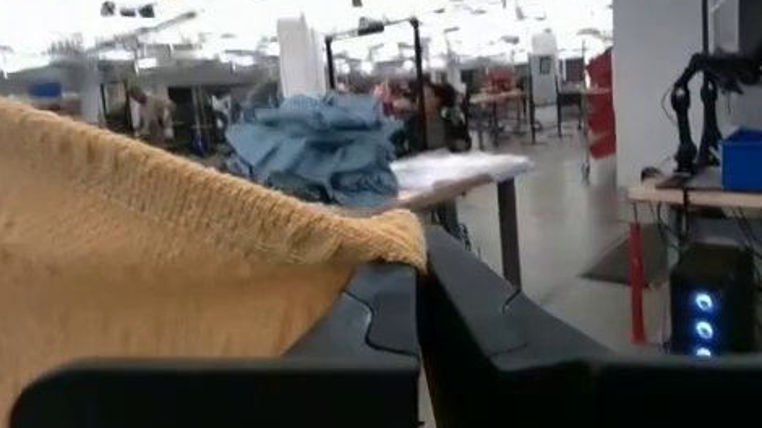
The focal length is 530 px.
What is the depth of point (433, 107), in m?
3.929
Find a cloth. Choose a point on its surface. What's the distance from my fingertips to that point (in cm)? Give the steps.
Where the fingertips would meet: pixel (406, 252), depth ≈ 10.9 cm
Cloth: pixel (316, 140), depth ≈ 170.3 cm
Ahead = object depth − fingertip depth = 170.3 − 10.9 = 159.4 cm
Right of the fingertips ≈ -13.5 cm
Down from the fingertips ≈ -9.3 cm
Total distance = √(ahead² + right² + down²) = √(159.4² + (-13.5)² + (-9.3)²) = 160.2 cm
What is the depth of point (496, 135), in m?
4.999
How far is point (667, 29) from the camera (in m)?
4.196
